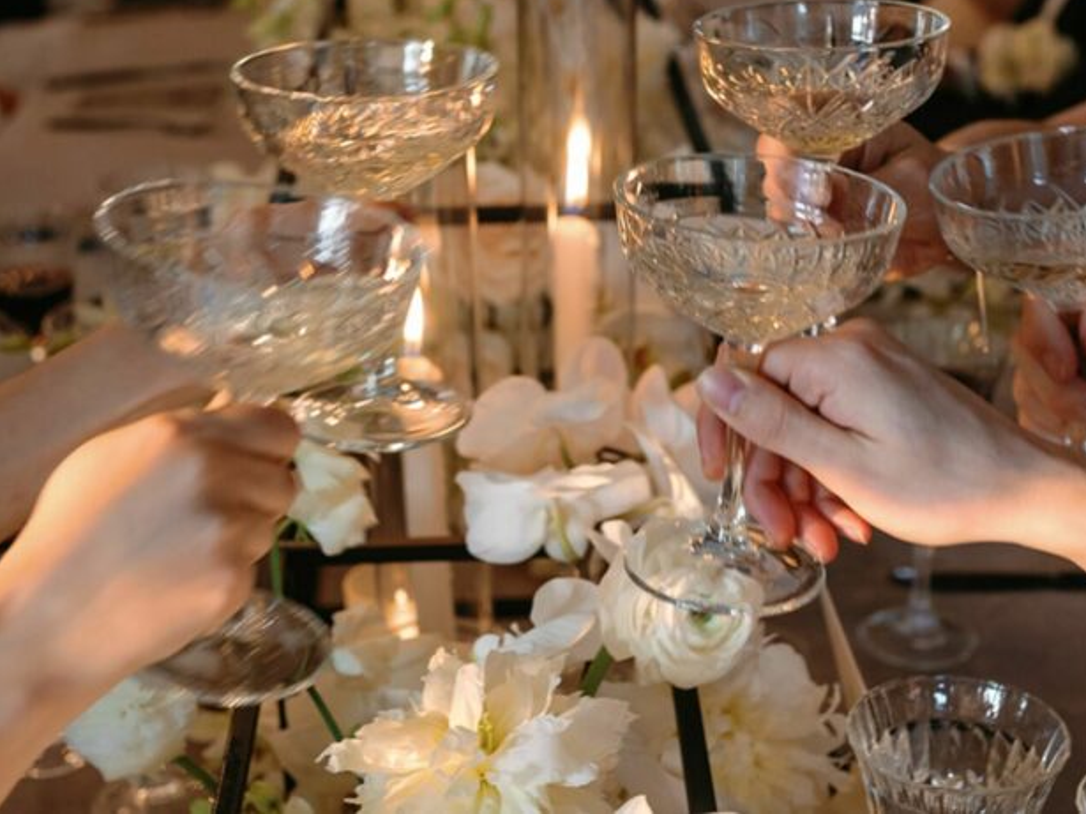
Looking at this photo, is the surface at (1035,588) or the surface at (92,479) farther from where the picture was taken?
surface at (1035,588)
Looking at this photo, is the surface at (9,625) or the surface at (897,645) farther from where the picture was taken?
surface at (897,645)
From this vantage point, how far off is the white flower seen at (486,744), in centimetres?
85.2
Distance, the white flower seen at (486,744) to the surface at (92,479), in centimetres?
15.8
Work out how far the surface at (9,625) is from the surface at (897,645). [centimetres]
52.1
